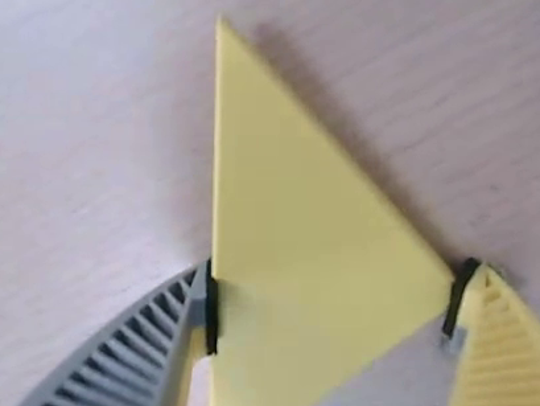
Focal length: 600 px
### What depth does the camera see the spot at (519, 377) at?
Roughly 3.7 in.

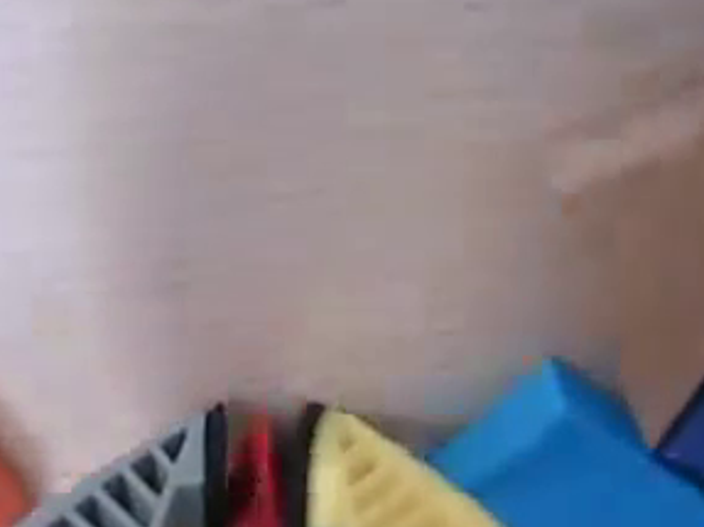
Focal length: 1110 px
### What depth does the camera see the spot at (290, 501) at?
Roughly 4.7 in.

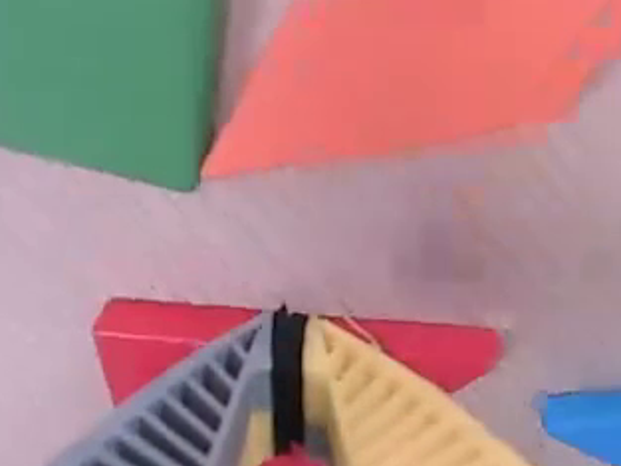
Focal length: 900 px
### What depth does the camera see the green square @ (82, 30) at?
Roughly 4.4 in.

